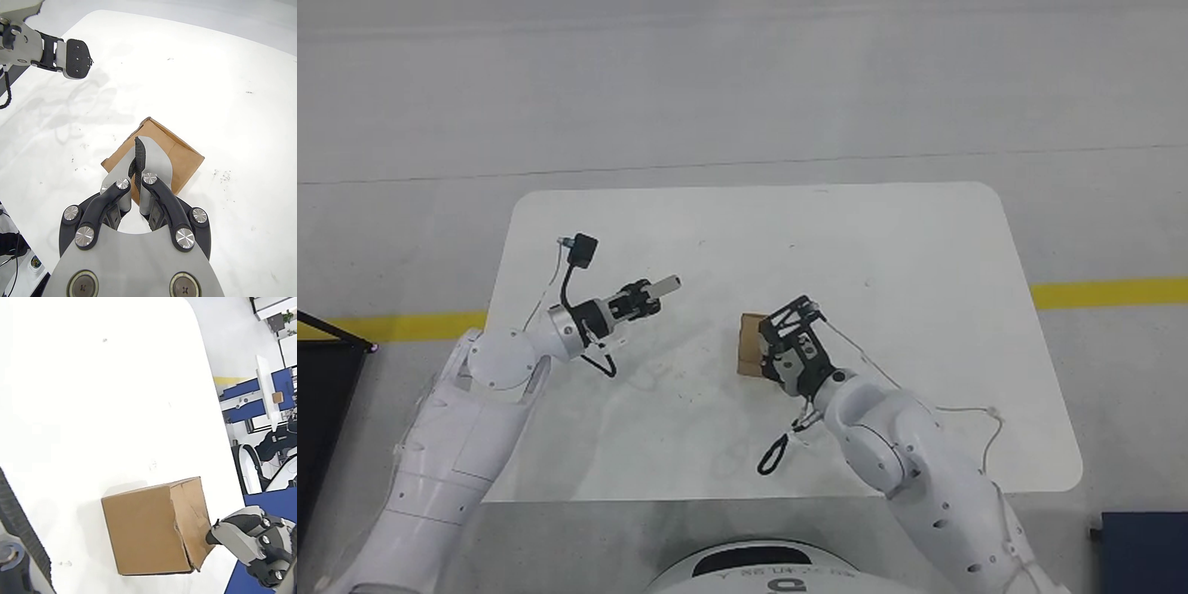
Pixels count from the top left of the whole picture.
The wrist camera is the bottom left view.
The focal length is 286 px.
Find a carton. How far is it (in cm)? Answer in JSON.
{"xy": [144, 529], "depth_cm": 27.2}
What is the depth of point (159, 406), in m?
0.443
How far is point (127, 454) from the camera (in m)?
0.345
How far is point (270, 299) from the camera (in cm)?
524.5
